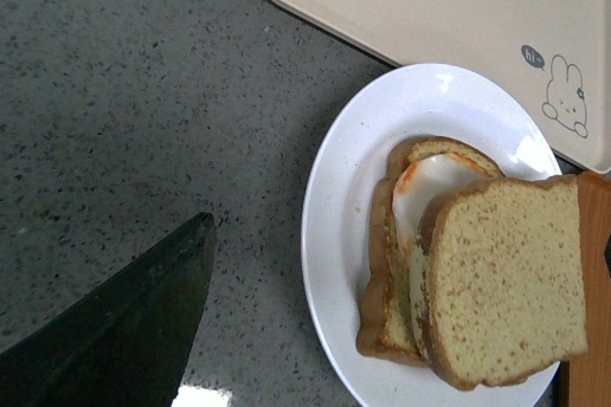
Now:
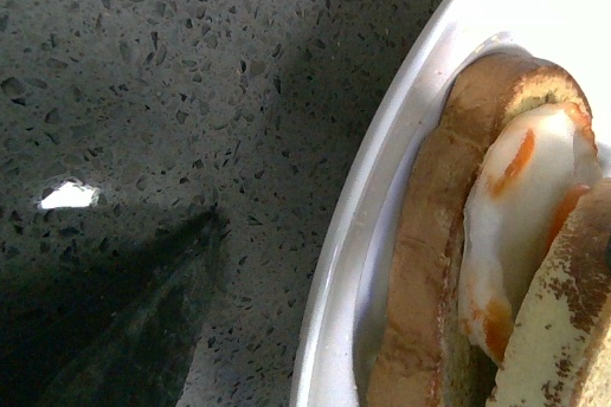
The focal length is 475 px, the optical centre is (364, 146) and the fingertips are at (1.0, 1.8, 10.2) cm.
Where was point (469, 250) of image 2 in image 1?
[397, 221]
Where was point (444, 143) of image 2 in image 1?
[384, 180]
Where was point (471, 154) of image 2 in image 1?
[393, 181]
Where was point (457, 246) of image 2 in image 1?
[392, 221]
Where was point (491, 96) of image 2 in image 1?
[401, 155]
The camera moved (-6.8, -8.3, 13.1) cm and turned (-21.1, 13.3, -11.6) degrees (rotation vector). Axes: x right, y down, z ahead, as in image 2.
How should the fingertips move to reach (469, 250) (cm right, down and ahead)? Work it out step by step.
In image 1: (397, 221)
Lens distortion: small
With the camera's turn undone = (397, 221) rotated by (21.1, -13.3, 11.6) degrees = (287, 38)
Parallax in y = 38 - 250 = -212 px
Pixels from centre = 38 - 146 = -108 px
Depth = (focal length * move down - pixels from centre * move ahead) / parallax = (475 * (-8.3) - (-108) * 13.1) / (-212) = (-3942.5 - (-1414.8)) / (-212) = -2527.7 / (-212) = 11.9 cm
Right of the camera = (x - centre x) * depth / focal length = (469 - 364) * 11.9 / 475 = 2.6 cm
Down from the camera = (y - centre y) * depth / focal length = (250 - 146) * 11.9 / 475 = 2.6 cm
Offset = (right, down, depth) - fingertips = (2.6, 2.6, 11.9) - (1.0, 1.8, 10.2) = (1.6, 0.8, 1.7) cm
Between the fingers? maybe
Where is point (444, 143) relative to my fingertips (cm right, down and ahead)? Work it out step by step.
In image 1: (384, 180)
Lens distortion: small
With the camera's turn undone = (384, 180) rotated by (21.1, -13.3, 11.6) degrees = (282, -8)
Parallax in x = 282 - 444 = -162 px
Pixels from centre = 282 - 364 = -82 px
Depth = (focal length * move right - pixels from centre * move ahead) / parallax = (475 * (-6.8) - (-82) * 13.1) / (-162) = (-3230 - (-1074.2)) / (-162) = -2155.8 / (-162) = 13.3 cm
Right of the camera = (x - centre x) * depth / focal length = (444 - 364) * 13.3 / 475 = 2.2 cm
Down from the camera = (y - centre y) * depth / focal length = (143 - 146) * 13.3 / 475 = -0.1 cm
Offset = (right, down, depth) - fingertips = (2.2, -0.1, 13.3) - (1.0, 1.8, 10.2) = (1.2, -1.9, 3.1) cm
Between the fingers? no
